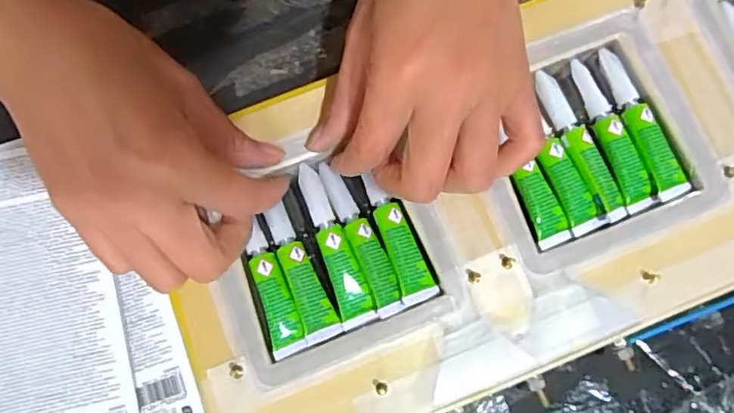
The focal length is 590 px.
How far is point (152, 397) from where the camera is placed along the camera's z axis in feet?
0.968

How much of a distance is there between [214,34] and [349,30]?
11.6cm

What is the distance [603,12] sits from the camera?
0.309m

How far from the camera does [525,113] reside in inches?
9.86

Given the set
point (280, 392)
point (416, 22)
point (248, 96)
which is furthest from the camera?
point (248, 96)

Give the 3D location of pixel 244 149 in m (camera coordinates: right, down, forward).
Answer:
(-0.056, -0.026, 0.272)

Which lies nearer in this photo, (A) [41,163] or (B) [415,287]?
(A) [41,163]

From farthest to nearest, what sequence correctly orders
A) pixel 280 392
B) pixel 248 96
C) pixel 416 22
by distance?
pixel 248 96
pixel 280 392
pixel 416 22

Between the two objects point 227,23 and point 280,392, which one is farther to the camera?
point 227,23

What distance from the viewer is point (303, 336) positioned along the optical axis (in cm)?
27.5

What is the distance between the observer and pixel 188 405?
29.6 centimetres

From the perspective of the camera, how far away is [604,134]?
0.965 feet

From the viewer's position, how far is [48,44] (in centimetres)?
21.8

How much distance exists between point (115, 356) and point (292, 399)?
0.309 ft

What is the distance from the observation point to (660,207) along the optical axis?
0.288 m

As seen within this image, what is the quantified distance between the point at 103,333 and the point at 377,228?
0.480 ft

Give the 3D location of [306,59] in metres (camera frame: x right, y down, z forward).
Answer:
(-0.035, -0.085, 0.344)

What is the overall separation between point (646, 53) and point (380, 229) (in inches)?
6.33

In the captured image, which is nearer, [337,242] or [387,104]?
[387,104]

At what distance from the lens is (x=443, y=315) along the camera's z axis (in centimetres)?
27.6

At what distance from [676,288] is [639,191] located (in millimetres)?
49

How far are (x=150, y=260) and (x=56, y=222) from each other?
0.089m

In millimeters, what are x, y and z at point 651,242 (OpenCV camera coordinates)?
(136, 17, 283)
